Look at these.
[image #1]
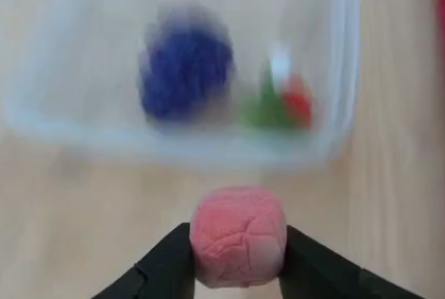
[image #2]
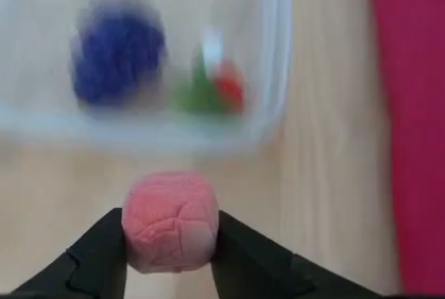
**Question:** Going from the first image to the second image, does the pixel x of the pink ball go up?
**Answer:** no

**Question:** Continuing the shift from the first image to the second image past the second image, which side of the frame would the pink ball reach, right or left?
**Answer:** left

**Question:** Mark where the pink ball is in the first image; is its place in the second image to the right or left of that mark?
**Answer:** left

